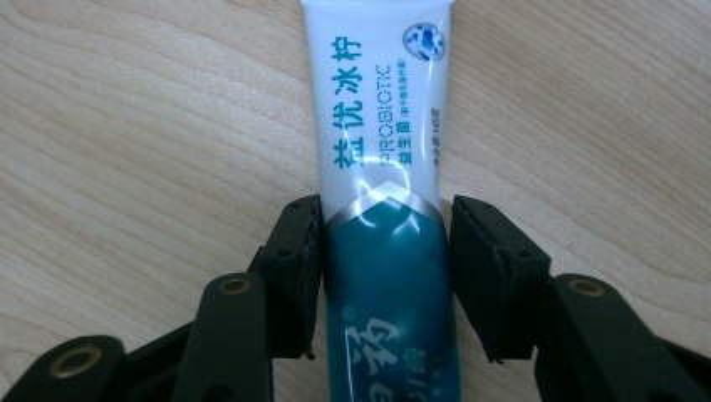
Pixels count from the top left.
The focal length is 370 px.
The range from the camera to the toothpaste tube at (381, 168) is 81 millimeters.
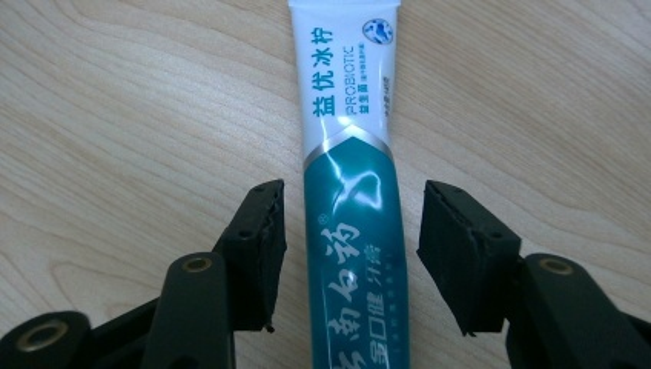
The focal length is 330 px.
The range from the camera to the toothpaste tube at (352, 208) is 111 millimeters.
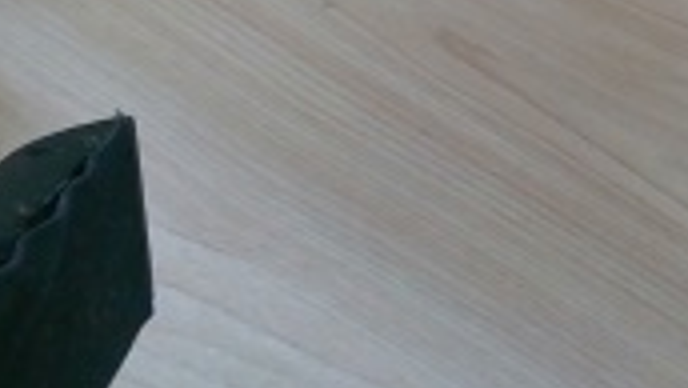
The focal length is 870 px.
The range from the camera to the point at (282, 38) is 262 millimeters.
